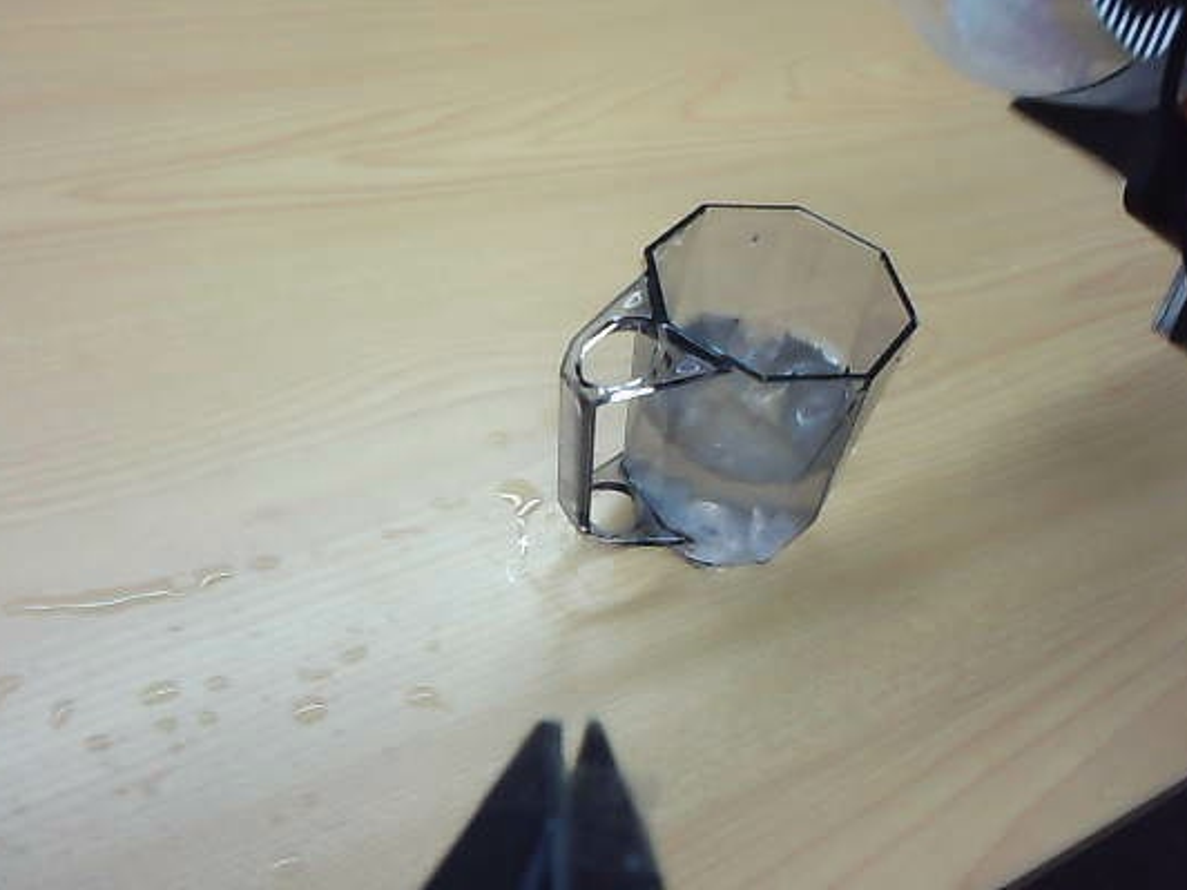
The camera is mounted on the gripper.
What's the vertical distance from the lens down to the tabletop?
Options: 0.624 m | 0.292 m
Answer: 0.292 m
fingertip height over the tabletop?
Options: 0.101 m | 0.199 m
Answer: 0.199 m
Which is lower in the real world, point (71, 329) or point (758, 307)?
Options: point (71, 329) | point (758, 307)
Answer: point (71, 329)
